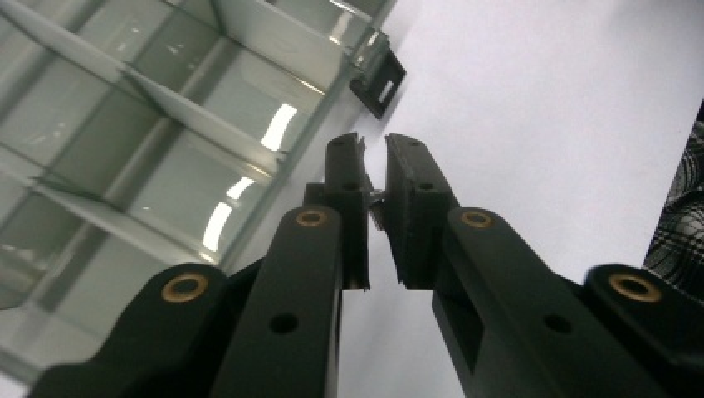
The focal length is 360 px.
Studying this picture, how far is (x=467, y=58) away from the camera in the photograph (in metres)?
0.192

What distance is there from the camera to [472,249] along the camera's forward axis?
2.81 inches

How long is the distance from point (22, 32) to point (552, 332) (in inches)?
8.78

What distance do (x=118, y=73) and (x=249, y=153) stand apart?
0.056 m

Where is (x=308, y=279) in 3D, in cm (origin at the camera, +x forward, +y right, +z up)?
(6.3, -0.8, -1.4)

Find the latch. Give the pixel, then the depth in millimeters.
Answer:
(379,82), 162 millimeters

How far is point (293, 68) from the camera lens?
171mm

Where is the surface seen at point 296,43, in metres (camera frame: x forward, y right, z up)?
(0.150, -0.023, 0.065)

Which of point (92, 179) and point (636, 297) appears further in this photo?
point (92, 179)

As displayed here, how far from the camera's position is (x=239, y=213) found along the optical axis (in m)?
0.162

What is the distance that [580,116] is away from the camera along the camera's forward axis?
0.646 feet

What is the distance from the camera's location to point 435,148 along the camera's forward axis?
18.1 centimetres

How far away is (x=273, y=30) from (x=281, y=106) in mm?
35

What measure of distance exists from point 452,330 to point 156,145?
14.7 cm

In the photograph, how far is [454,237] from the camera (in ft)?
0.254

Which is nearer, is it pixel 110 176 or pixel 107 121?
pixel 107 121

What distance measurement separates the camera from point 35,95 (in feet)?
0.515

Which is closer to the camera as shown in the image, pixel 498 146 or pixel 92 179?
pixel 92 179
